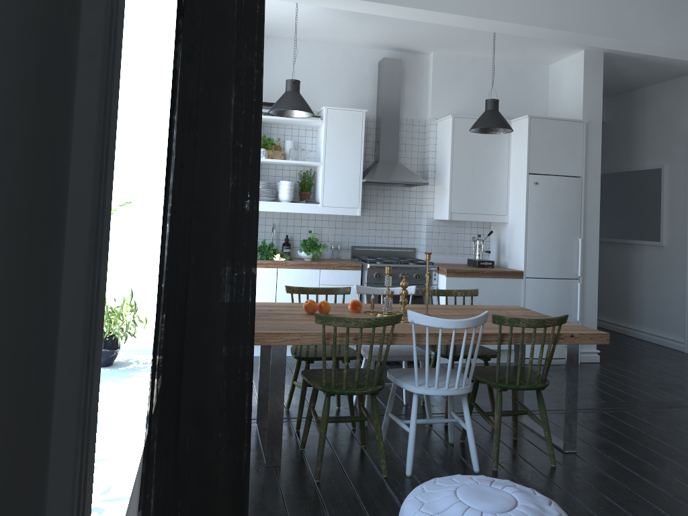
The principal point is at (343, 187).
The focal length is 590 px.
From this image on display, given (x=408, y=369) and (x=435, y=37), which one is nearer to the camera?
(x=408, y=369)

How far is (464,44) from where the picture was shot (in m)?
5.96

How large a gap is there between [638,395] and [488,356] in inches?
66.6

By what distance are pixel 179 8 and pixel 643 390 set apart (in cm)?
554

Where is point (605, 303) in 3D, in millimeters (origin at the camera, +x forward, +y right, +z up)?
(7866, 3470, -1541)

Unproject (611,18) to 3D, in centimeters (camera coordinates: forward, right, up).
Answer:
(431, 194, 123)

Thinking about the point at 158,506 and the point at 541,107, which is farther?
the point at 541,107

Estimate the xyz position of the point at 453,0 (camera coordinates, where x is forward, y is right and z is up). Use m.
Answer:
(4.03, 0.74, 1.28)

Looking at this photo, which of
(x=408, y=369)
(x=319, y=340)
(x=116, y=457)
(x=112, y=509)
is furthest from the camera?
(x=408, y=369)

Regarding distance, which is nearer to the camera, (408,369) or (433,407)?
(408,369)

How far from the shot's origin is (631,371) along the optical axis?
552 centimetres

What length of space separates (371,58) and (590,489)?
446 centimetres

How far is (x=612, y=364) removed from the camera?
18.9 ft

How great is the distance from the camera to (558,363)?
5637mm

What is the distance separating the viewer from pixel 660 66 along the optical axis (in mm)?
6411

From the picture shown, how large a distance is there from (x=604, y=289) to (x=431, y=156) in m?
3.50

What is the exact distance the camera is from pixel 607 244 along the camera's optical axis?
7.89 metres

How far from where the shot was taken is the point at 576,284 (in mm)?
5727

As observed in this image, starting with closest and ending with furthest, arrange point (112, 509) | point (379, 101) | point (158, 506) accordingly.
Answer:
point (158, 506), point (112, 509), point (379, 101)

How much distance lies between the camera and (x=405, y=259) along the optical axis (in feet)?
20.4

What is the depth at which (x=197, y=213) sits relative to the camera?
338 millimetres

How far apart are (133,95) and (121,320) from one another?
843mm

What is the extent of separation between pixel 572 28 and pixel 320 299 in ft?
10.3
